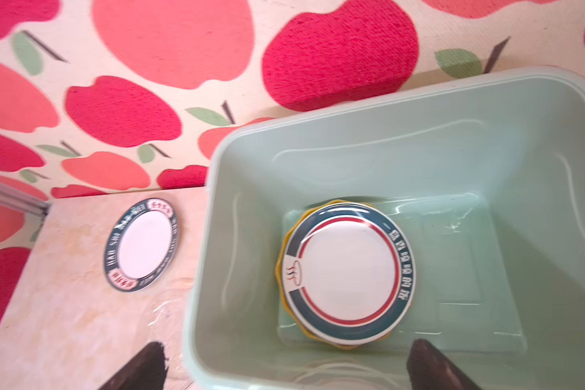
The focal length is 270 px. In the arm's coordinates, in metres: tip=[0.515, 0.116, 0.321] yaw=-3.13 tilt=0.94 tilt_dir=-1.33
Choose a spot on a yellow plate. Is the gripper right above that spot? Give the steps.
Yellow plate: pixel (278, 269)
Spot straight below the gripper: (351, 341)
Error right in the image ≈ -0.102 m
Error up in the image ≈ 0.095 m
Image right, in the arm's axes = (cos(yaw), sin(yaw)) = (cos(-3.13), sin(-3.13)) = (-1.000, -0.012)
Image up, in the arm's axes = (-sin(yaw), cos(yaw)) = (0.012, -1.000)
Move = error right * image right + error up * image up = -0.102 * (-1.000, -0.012) + 0.095 * (0.012, -1.000) = (0.103, -0.094) m
New position = tip + move = (0.515, 0.116) + (0.103, -0.094) = (0.618, 0.022) m
Distance to move = sqrt(0.103^2 + (-0.094)^2) = 0.139 m
Lined up (within 0.02 m)? 0.139 >= 0.02, so no
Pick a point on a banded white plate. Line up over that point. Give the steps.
Banded white plate: pixel (349, 273)
Spot straight below the gripper: (351, 341)
Error right in the image ≈ 0.005 m
Error up in the image ≈ 0.083 m
Image right, in the arm's axes = (cos(yaw), sin(yaw)) = (cos(-3.13), sin(-3.13)) = (-1.000, -0.012)
Image up, in the arm's axes = (-sin(yaw), cos(yaw)) = (0.012, -1.000)
Move = error right * image right + error up * image up = 0.005 * (-1.000, -0.012) + 0.083 * (0.012, -1.000) = (-0.004, -0.083) m
New position = tip + move = (0.515, 0.116) + (-0.004, -0.083) = (0.511, 0.033) m
Distance to move = sqrt((-0.004)^2 + (-0.083)^2) = 0.083 m
Already lined up (within 0.02 m)? 0.083 >= 0.02, so no
